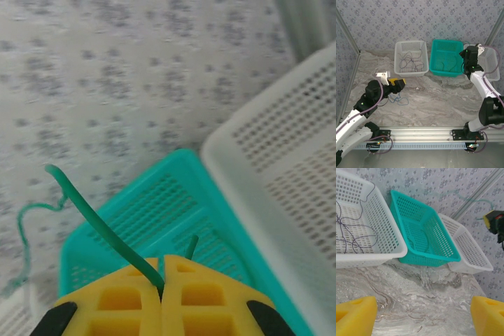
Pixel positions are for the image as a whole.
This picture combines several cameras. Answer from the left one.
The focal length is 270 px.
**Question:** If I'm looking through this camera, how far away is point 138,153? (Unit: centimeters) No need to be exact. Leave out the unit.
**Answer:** 42

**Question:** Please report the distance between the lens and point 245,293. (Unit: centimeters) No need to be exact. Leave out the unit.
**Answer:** 7

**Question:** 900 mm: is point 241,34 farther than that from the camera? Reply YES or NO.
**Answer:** NO

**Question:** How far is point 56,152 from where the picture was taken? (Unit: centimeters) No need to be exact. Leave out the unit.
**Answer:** 36

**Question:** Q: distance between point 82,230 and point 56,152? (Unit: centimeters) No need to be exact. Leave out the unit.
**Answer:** 14

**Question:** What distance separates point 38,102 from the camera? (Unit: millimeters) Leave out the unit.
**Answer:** 324

